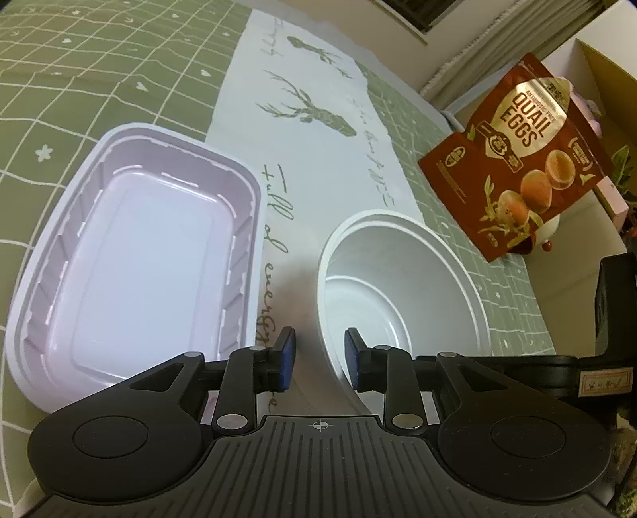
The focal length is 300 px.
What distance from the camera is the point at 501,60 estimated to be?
53.38 inches

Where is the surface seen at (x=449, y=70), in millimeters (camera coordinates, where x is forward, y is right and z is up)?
(1533, 863, 1283)

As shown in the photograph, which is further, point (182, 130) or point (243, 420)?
point (182, 130)

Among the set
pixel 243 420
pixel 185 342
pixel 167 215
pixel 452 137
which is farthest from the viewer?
pixel 452 137

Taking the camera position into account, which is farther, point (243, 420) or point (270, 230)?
point (270, 230)

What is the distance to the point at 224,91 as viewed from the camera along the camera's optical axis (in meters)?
0.281

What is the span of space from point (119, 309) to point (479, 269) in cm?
51.8

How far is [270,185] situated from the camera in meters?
0.253

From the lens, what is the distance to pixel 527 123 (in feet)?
1.304

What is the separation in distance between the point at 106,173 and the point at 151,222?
0.047m

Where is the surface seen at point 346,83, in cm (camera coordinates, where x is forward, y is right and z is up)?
(51.6, 5.4, 36.2)

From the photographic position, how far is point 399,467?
46 millimetres

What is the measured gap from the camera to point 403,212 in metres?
0.376

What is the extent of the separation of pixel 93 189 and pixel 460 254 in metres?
0.476

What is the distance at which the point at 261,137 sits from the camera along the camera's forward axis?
0.280 metres

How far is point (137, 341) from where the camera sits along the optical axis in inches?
5.26

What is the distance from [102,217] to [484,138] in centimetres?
56.3
